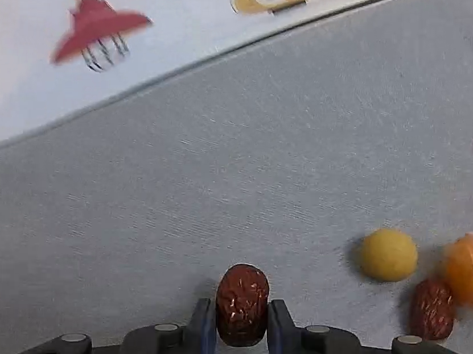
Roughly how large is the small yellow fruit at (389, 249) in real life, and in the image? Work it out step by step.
Real span ≈ 2.5 cm
Opposite edges: (389, 228), (389, 281)
Span in the image = 281 - 228 = 53 px
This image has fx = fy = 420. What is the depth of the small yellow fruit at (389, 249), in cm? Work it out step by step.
Depth = focal length · real span / span in the image = 420 · 2.5 / 53 = 19.8 cm
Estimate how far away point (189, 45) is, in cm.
28.6
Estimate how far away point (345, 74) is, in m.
0.27
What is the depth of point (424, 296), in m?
0.18
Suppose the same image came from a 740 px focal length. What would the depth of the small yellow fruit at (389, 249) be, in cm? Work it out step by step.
Depth = focal length · real span / span in the image = 740 · 2.5 / 53 = 34.9 cm
